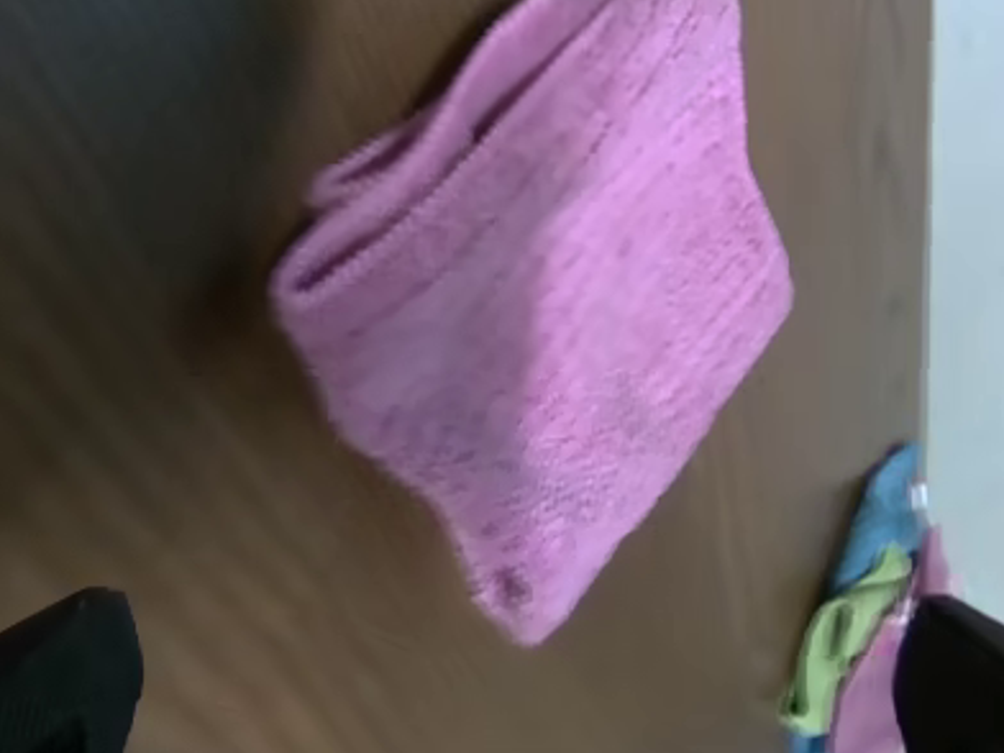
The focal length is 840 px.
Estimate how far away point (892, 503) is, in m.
0.624
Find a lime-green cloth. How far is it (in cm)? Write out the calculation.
Pixel: (846, 621)
Edge pixels: (790, 728), (890, 546)
Apparent size = √((890 - 790)² + (728 - 546)²) = 208 px
Physical size ≈ 14.1 cm
Distance from the camera = focal length × physical size / apparent size = 840 × 14.1 / 208 = 56.9 cm
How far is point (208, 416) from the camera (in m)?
0.158
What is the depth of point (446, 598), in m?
0.231
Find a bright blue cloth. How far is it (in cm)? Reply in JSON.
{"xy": [887, 521], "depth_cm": 59.5}
